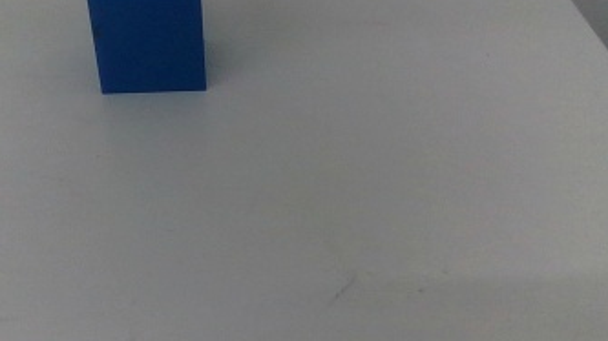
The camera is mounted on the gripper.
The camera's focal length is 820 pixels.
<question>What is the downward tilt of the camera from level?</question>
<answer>37°.</answer>
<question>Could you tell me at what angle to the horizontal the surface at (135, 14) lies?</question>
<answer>89°.</answer>
